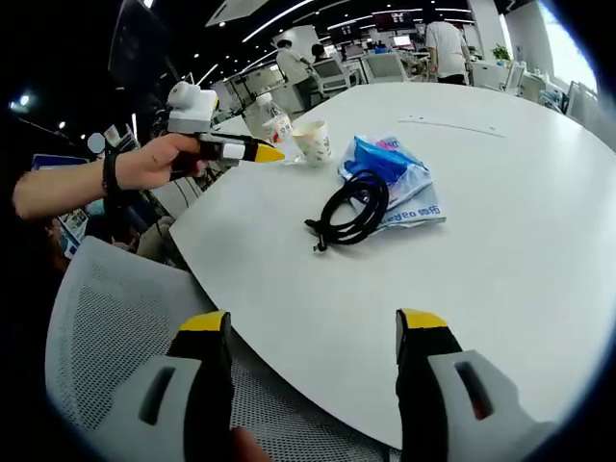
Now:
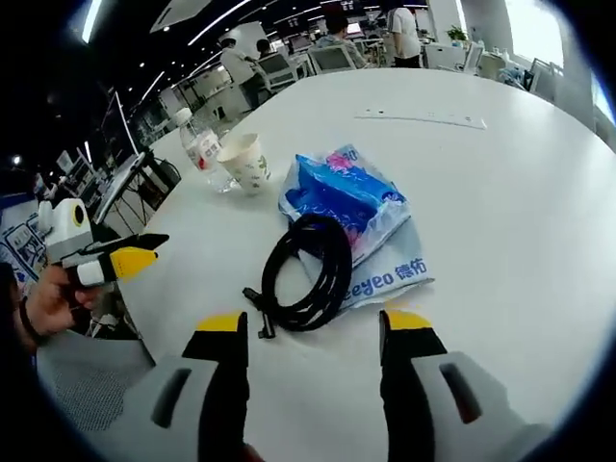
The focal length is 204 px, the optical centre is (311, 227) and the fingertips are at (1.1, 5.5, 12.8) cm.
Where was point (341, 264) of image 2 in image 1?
[380, 202]
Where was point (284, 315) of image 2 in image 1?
[336, 232]
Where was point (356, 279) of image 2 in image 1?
[390, 214]
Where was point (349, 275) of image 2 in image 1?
[385, 211]
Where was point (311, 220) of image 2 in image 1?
[362, 176]
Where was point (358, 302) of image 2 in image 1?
[391, 224]
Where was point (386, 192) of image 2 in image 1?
[415, 164]
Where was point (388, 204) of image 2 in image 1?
[415, 166]
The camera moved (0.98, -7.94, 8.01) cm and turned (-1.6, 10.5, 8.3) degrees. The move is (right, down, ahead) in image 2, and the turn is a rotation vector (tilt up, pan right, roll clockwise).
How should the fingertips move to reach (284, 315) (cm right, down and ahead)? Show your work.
Match in image 1: (336, 232)
Lens distortion: small
Without the rotation = (336, 232) rotated by (1.6, -10.5, -8.3) degrees = (299, 225)
Parallax in y = 225 - 315 = -90 px
Pixels from centre = 225 - 227 = -2 px
Depth = (focal length * move down - pixels from centre * move ahead) / parallax = (204 * (-7.94) - (-2) * 8.01) / (-90) = (-1619.76 - (-16.02)) / (-90) = -1603.74 / (-90) = 17.8 cm
Right of the camera ~ -2.5 cm
Down from the camera ~ 8.3 cm
From the fingertips = (right, down, depth) - fingertips = (-2.5, 8.3, 17.8) - (1.1, 5.5, 12.8) = (-3.6, 2.8, 5.0) cm
Would closing now pinch that exact spot? no
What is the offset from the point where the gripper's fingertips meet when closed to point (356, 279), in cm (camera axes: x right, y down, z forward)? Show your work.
Match in image 1: (390, 214)
Lens distortion: small
Without the rotation = (390, 214) rotated by (1.6, -10.5, -8.3) degrees = (347, 201)
Parallax in y = 201 - 279 = -78 px
Pixels from centre = 201 - 227 = -26 px
Depth = (focal length * move down - pixels from centre * move ahead) / parallax = (204 * (-7.94) - (-26) * 8.01) / (-78) = (-1619.76 - (-208.26)) / (-78) = -1411.5 / (-78) = 18.1 cm
Right of the camera ~ 4.2 cm
Down from the camera ~ 4.9 cm
From the fingertips = (right, down, depth) - fingertips = (4.2, 4.9, 18.1) - (1.1, 5.5, 12.8) = (3.1, -0.6, 5.3) cm
Would closing now pinch that exact spot? no
